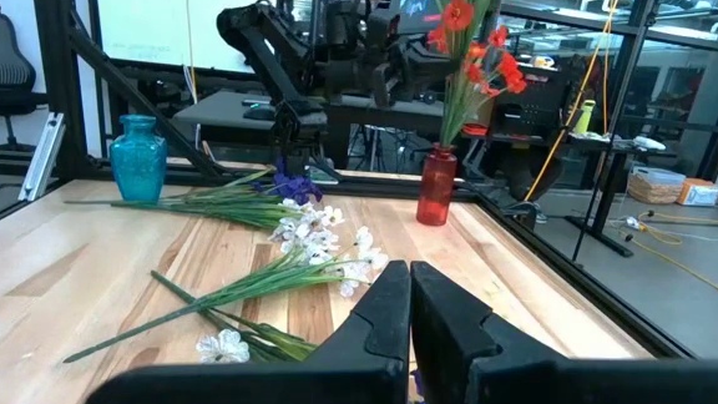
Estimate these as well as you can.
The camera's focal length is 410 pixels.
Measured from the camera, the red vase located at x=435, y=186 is 0.64m away.
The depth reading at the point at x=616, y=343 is 0.40m.
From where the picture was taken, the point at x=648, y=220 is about 3.63m away.
